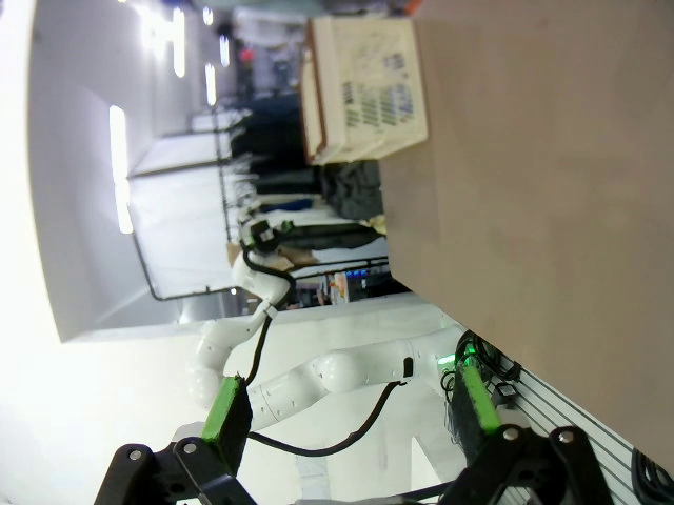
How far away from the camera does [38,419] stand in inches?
61.00

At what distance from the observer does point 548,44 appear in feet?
1.02

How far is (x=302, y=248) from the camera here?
5.782 feet

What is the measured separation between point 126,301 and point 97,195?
77.6 centimetres

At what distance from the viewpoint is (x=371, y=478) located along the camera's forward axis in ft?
5.26

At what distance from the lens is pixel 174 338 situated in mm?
1516

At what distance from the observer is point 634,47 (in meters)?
0.21

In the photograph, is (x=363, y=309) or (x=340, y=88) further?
(x=363, y=309)

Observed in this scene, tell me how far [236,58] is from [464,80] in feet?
8.06

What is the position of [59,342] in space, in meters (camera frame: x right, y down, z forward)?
(-1.459, 0.418, 1.588)

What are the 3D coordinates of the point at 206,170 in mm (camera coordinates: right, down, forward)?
(-786, -534, 2118)

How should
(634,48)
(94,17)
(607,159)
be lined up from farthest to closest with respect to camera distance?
(94,17)
(607,159)
(634,48)

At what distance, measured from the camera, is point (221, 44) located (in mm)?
2399

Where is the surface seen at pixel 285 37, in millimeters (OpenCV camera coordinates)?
(-400, -1635, 2448)

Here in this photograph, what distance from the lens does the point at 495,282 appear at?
511mm

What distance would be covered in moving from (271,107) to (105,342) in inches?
55.32

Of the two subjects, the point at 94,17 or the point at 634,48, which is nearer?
the point at 634,48

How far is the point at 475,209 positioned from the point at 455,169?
0.290ft

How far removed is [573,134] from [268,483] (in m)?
1.84

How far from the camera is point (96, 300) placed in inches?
80.68

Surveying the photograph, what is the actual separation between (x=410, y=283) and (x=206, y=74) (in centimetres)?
233.8

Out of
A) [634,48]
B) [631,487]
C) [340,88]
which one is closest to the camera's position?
[634,48]

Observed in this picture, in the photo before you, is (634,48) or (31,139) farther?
(31,139)
